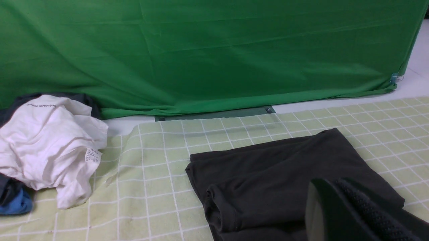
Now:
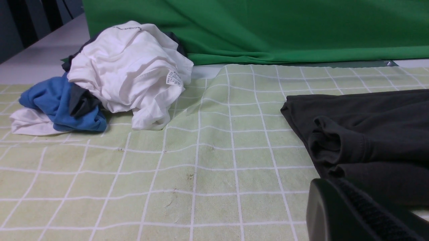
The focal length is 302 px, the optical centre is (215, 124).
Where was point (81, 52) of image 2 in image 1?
out of view
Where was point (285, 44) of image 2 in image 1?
[188, 97]
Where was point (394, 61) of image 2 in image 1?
[273, 107]
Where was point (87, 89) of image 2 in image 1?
[10, 177]
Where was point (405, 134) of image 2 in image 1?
[265, 199]
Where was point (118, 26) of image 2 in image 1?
[32, 103]
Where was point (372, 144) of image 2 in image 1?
[241, 218]
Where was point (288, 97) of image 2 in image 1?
[191, 155]
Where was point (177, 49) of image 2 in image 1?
[91, 112]
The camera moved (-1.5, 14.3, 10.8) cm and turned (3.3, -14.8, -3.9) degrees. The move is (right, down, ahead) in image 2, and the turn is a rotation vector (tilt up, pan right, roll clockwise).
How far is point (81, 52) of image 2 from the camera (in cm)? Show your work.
Match in image 1: out of view, so can't triangulate
Depth ≈ 47.1 cm
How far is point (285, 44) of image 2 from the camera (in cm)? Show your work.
Match in image 1: (188, 97)
Lens distortion: small
Corrected for the turn = (188, 97) rotated by (-3.3, 14.8, 3.9) degrees = (268, 115)
Shift in y = 115 − 44 = 71 px
Pixels from centre = 115 − 124 = -9 px
Depth = (focal length × move down − pixels from centre × move ahead) / shift = (302 × 14.3 − (-9) × 10.8) / 71 = (4318.6 − (-97.2)) / 71 = 4415.8 / 71 = 62.2 cm
